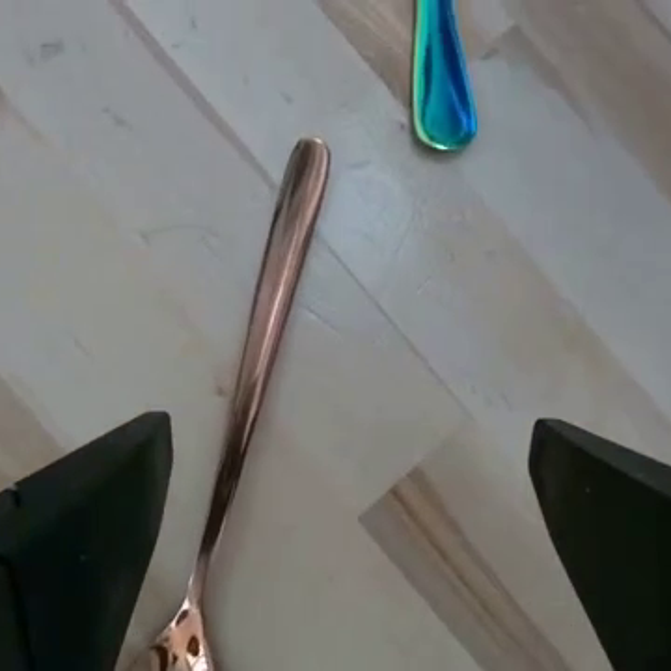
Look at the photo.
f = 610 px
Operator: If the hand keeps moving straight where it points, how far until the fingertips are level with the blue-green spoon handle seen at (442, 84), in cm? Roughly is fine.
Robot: 9 cm
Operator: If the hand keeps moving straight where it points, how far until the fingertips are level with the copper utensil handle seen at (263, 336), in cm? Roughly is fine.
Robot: 6 cm
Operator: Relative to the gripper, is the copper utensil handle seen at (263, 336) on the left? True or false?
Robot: true
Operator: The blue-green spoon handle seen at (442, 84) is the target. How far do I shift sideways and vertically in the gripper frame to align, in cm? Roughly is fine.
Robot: right: 3 cm, up: 6 cm
